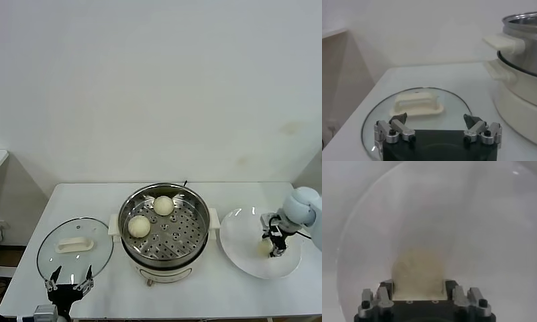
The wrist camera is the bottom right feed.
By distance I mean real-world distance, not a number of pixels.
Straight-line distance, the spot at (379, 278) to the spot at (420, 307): nine centimetres.
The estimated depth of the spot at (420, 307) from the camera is fifteen centimetres.
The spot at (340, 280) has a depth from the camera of twenty-one centimetres.
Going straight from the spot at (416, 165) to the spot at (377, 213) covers seven centimetres.
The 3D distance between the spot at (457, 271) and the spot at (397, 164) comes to sixteen centimetres.
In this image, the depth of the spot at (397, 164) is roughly twenty-two centimetres.
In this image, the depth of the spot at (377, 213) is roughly twenty-one centimetres.
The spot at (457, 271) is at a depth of twenty-four centimetres.
